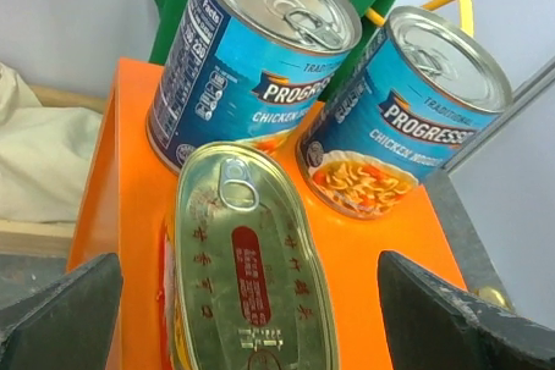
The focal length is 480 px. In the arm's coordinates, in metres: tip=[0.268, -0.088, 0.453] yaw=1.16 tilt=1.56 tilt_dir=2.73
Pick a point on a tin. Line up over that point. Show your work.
Tin: pixel (267, 32)
Where the gripper would land: (193, 326)
Offset right in the image ≈ -0.001 m
Offset up in the image ≈ 0.099 m
Image right, in the arm's axes = (cos(yaw), sin(yaw)) = (cos(1.16), sin(1.16)) = (0.399, 0.917)
Image up, in the arm's axes = (-sin(yaw), cos(yaw)) = (-0.917, 0.399)
Move = offset right * image right + offset up * image up = -0.001 * (0.399, 0.917) + 0.099 * (-0.917, 0.399) = (-0.091, 0.039) m
Target = tip + move = (0.268, -0.088) + (-0.091, 0.039) = (0.177, -0.049) m
Length of the move = sqrt((-0.091)^2 + 0.039^2) = 0.099 m
Lined up before the move (within 0.02 m)? 0.099 >= 0.02, so no
